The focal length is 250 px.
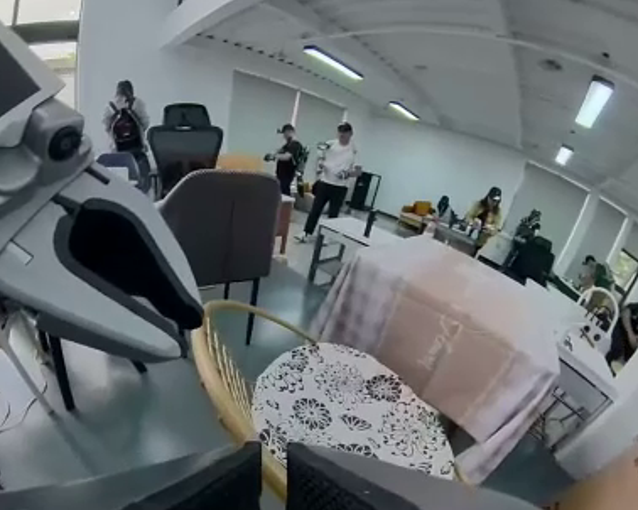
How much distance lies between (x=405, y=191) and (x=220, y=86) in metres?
4.36

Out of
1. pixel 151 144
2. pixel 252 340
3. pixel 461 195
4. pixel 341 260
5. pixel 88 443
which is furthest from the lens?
pixel 461 195

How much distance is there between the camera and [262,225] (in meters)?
0.84

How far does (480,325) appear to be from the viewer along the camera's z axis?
1.835 feet

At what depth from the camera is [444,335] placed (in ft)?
2.00

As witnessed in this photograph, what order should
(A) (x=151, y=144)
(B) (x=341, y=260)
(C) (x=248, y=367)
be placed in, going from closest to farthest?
(C) (x=248, y=367) < (A) (x=151, y=144) < (B) (x=341, y=260)

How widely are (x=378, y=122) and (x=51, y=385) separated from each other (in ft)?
23.66

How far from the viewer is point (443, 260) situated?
3.039 ft

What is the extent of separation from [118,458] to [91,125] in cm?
407.1

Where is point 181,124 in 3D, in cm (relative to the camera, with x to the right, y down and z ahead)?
(-84.5, -90.1, 149.2)

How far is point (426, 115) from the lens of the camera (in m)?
5.28

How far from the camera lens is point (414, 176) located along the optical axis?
590.3 cm

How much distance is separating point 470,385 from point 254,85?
503.5 cm

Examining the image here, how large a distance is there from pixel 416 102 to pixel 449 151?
123.4 centimetres

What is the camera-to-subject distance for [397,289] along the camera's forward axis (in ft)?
2.26

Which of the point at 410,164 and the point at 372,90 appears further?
the point at 410,164

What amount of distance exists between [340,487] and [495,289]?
962 millimetres

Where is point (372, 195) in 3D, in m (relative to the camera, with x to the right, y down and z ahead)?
(1.306, -1.478, 6.458)

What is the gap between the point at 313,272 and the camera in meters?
2.00

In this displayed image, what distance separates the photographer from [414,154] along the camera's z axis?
583.6 centimetres

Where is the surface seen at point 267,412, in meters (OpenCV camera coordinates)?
(-0.084, 0.275, 0.383)

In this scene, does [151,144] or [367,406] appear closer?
[367,406]

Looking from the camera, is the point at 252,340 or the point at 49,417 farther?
the point at 252,340
